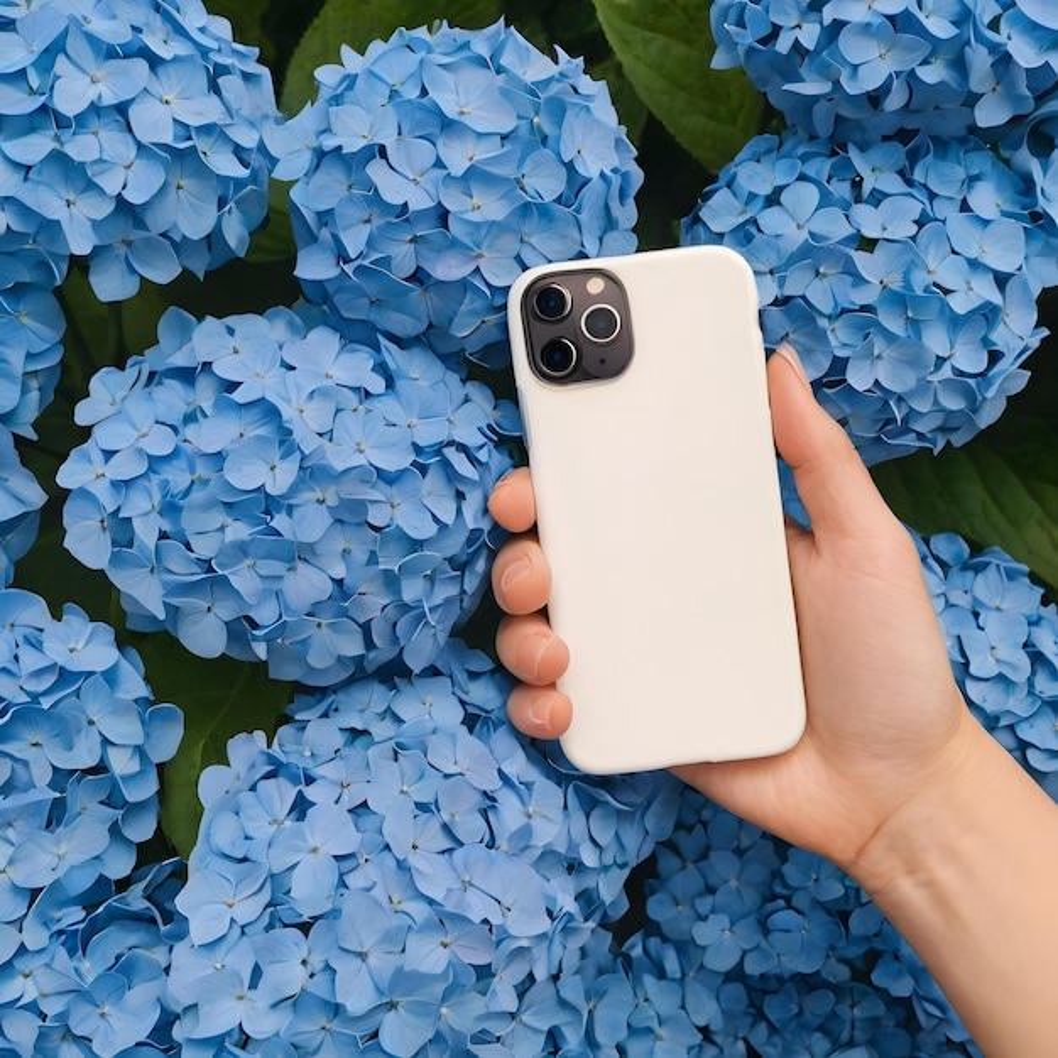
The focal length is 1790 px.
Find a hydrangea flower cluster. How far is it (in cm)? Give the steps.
Pixel: (403, 879)
Edges: (174, 950), (676, 788)
Size in pixels = √((676 - 174)² + (950 - 788)²) = 527 px
Actual size ≈ 14.5 cm
Depth = focal length · actual size / size in pixels = 1790 · 14.5 / 527 = 49.3 cm
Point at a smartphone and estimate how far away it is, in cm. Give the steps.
Pixel: (661, 506)
Edges: (626, 257), (697, 759)
Size in pixels = √((697 - 626)² + (759 - 257)²) = 507 px
Actual size ≈ 14.9 cm
Depth = focal length · actual size / size in pixels = 1790 · 14.9 / 507 = 52.6 cm
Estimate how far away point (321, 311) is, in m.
0.511
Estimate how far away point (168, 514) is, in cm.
47.3
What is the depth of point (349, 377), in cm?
48.6
